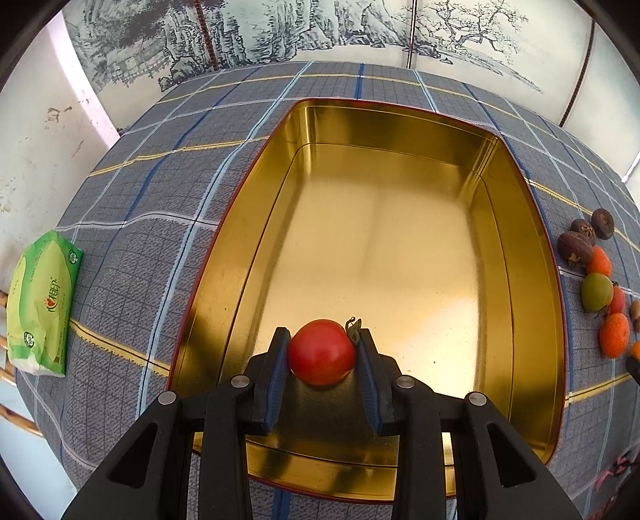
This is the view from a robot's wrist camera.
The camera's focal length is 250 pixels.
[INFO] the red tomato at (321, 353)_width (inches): 1
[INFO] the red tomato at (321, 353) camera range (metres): 0.10
